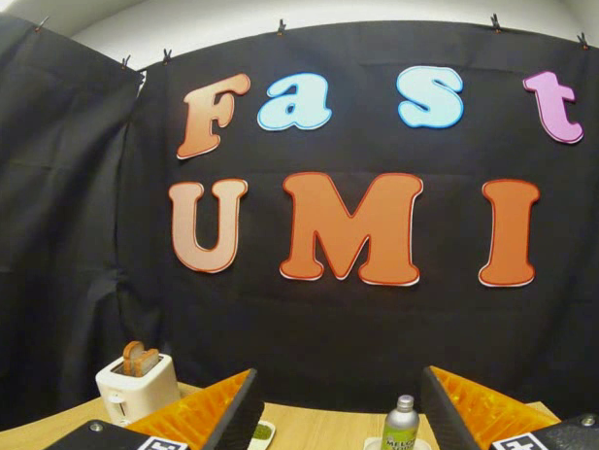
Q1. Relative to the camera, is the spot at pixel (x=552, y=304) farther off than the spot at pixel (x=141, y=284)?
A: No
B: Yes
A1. A

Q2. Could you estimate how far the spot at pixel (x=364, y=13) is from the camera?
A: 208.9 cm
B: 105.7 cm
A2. B

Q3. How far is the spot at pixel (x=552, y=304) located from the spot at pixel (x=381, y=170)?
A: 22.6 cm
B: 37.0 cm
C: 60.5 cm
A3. C

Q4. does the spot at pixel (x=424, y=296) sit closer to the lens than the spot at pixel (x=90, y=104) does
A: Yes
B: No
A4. A

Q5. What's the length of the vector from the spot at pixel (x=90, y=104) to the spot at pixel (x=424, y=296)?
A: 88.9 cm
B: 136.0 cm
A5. B

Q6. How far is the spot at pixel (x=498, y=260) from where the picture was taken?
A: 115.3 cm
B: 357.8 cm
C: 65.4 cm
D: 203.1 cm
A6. C

